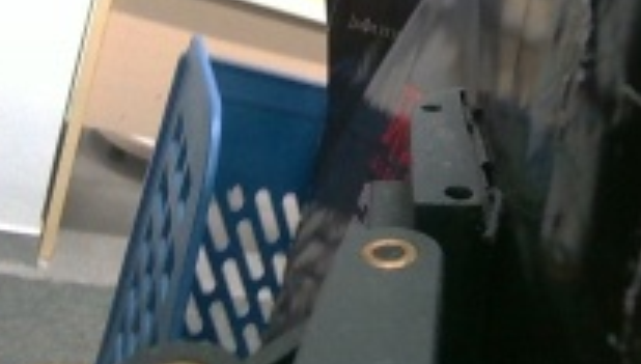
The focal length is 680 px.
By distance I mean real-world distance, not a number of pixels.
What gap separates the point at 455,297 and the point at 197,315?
20.5cm

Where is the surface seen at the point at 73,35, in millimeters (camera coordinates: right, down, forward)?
(-476, -289, 1371)

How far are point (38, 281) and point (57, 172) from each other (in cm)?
23.6

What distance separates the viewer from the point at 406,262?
0.07 meters

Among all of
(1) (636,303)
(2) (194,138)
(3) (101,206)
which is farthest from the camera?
(3) (101,206)

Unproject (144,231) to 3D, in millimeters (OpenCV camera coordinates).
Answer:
(-56, 15, 234)

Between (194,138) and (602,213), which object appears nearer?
(602,213)

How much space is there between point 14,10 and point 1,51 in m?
0.09

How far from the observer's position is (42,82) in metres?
1.41

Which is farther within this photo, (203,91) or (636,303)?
(203,91)

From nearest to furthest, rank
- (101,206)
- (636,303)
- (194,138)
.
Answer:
(636,303)
(194,138)
(101,206)

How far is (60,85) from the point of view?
4.646 feet

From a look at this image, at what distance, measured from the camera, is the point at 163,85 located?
1514 millimetres

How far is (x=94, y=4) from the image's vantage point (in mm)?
1355

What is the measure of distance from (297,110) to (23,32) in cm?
126.3

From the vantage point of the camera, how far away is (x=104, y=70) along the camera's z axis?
1.47 metres

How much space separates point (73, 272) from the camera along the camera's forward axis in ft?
5.26

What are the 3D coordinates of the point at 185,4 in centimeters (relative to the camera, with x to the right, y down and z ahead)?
(-27.7, -37.2, 142.7)

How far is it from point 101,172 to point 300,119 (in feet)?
6.17

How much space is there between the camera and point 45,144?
1473 millimetres

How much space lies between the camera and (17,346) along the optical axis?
1369 millimetres

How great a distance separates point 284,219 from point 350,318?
202 millimetres

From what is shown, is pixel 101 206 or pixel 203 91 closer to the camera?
pixel 203 91
